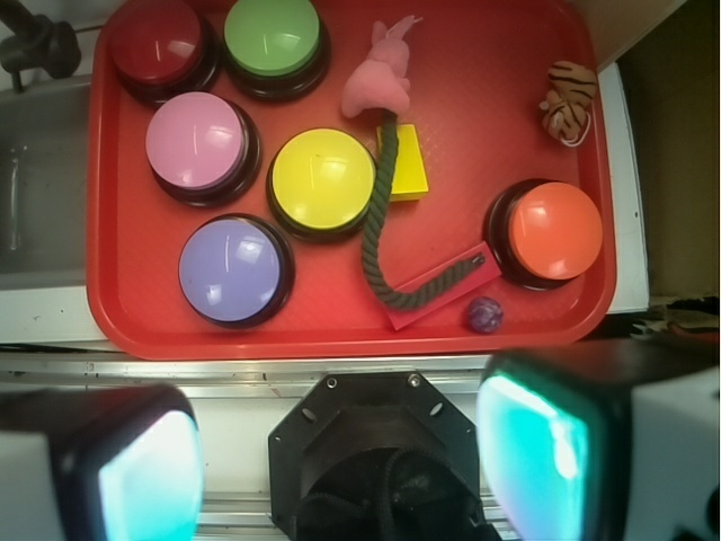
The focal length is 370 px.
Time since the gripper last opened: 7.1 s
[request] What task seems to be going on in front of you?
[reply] You seem to be getting ready to handle or sort the small objects laid out on a tray.
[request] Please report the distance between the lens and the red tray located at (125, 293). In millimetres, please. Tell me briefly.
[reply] Depth: 298 mm.
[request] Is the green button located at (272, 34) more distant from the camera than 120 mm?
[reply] yes
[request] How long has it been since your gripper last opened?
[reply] My gripper last opened 7.1 seconds ago.
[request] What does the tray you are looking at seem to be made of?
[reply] Red textured plastic
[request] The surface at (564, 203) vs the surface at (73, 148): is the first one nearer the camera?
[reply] yes
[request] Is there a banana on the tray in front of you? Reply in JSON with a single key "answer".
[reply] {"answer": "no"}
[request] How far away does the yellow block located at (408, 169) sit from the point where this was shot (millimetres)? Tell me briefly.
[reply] Roughly 282 mm.
